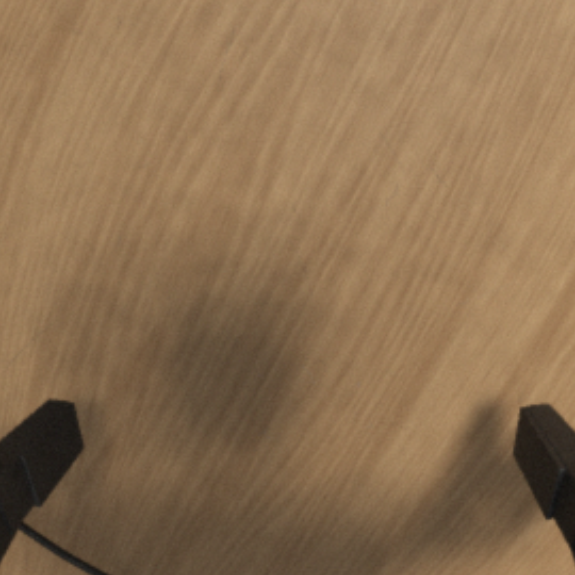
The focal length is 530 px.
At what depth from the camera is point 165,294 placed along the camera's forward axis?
131 mm

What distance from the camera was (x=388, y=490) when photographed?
0.143 metres

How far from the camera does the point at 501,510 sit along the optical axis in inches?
5.65

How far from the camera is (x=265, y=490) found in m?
0.146

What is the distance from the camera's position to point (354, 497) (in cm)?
14.5

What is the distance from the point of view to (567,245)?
11.9cm

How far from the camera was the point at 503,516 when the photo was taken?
5.68 inches

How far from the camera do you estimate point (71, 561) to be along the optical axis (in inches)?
6.33
